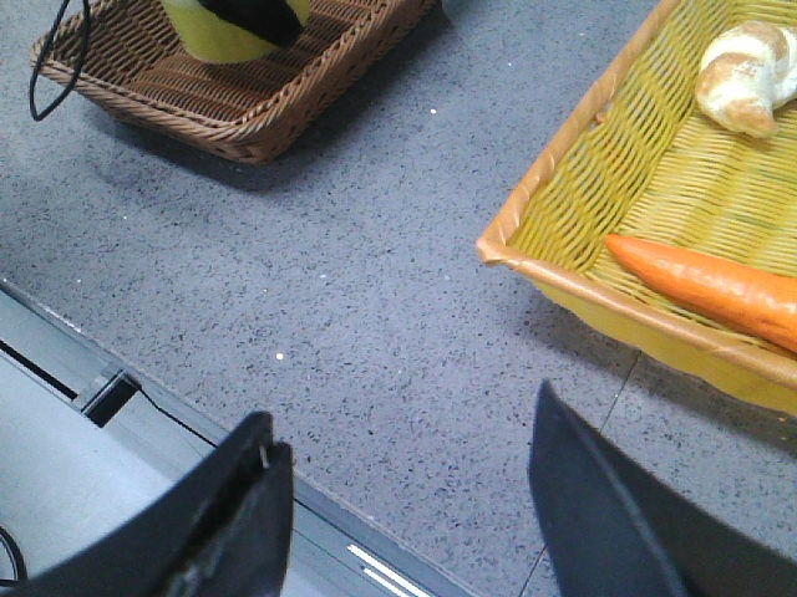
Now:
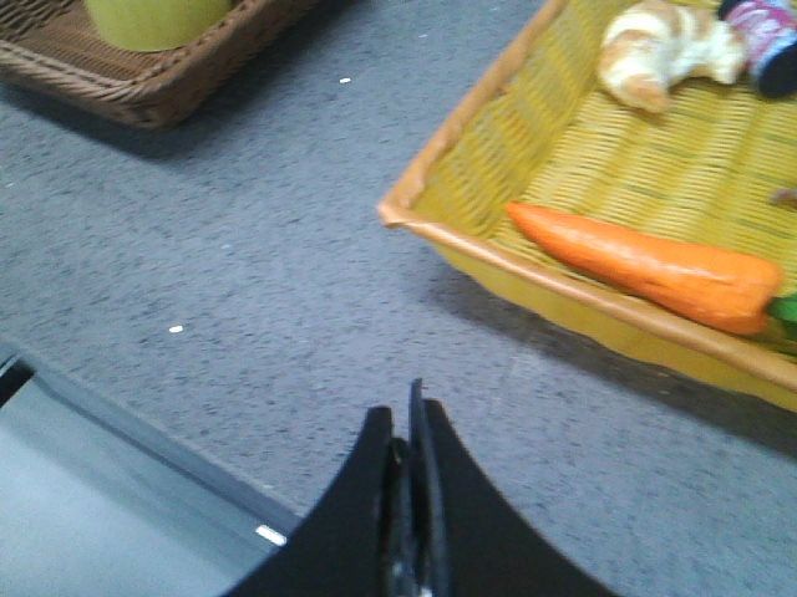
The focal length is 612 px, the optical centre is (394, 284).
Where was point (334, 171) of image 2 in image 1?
[425, 201]
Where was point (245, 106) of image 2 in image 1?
[338, 138]
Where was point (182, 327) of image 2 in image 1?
[285, 355]
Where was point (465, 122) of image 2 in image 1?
[562, 155]
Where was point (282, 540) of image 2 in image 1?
[379, 564]
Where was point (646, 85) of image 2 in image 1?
[750, 109]
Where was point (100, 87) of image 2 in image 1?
[207, 128]
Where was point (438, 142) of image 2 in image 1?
[534, 175]
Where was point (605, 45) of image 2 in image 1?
[703, 69]
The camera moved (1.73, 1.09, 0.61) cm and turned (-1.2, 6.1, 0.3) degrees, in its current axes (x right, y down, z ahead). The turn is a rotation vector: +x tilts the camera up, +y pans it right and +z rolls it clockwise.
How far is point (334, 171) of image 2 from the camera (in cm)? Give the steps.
Match in image 1: (425, 201)
Lens distortion: small
With the camera's turn undone = (425, 201) rotated by (1.2, -6.1, -0.3) degrees = (359, 188)
Disparity in x = 359 - 334 = 25 px
Pixels from centre = 359 - 394 = -35 px
Depth = (focal length * move right - pixels from centre * move ahead) / disparity = (612 * 1.73 - (-35) * 0.61) / 25 = (1058.76 - (-21.35)) / 25 = 1080.11 / 25 = 43.2 cm
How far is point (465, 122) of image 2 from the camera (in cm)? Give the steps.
Match in image 1: (562, 155)
Lens distortion: small
With the camera's turn undone = (562, 155) rotated by (1.2, -6.1, -0.3) degrees = (494, 144)
Disparity in x = 494 - 465 = 29 px
Pixels from centre = 494 - 394 = 100 px
Depth = (focal length * move right - pixels from centre * move ahead) / disparity = (612 * 1.73 - 100 * 0.61) / 29 = (1058.76 - 61) / 29 = 997.76 / 29 = 34.4 cm
